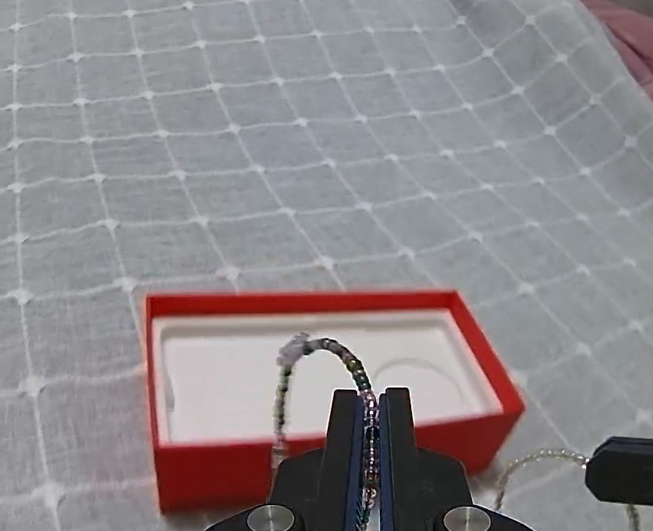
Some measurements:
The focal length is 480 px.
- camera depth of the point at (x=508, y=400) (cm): 28
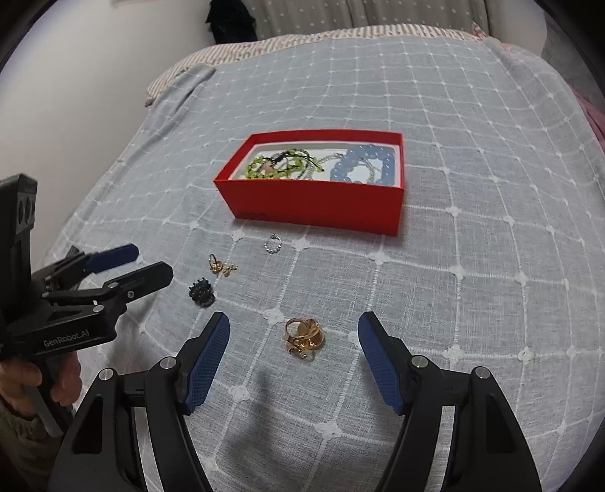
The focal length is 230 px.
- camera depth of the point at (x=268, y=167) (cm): 23
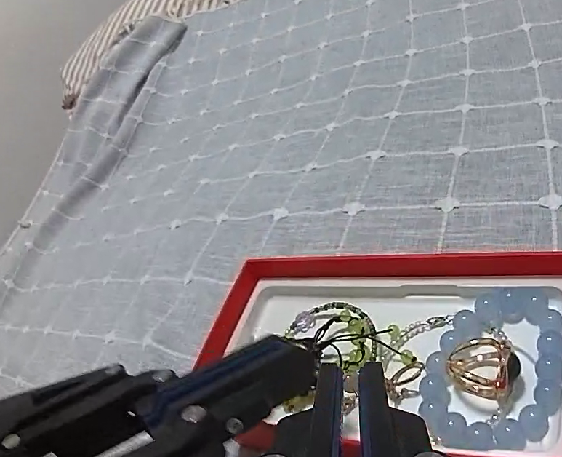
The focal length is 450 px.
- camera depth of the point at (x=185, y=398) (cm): 13
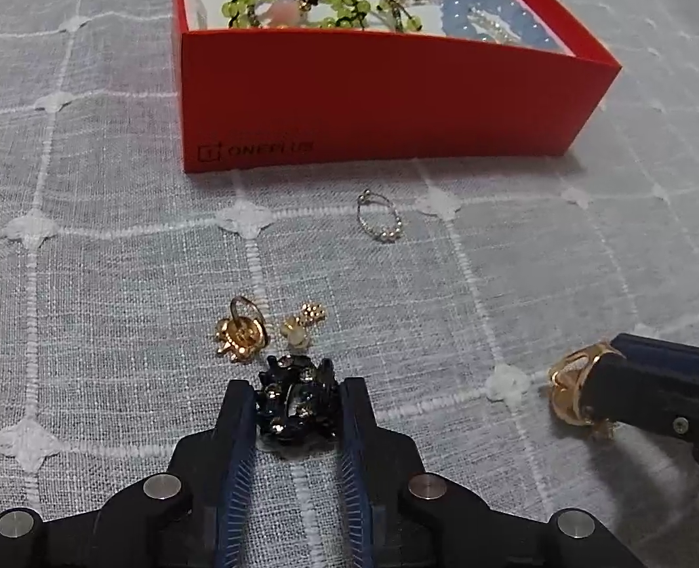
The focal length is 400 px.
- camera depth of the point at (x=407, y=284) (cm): 16
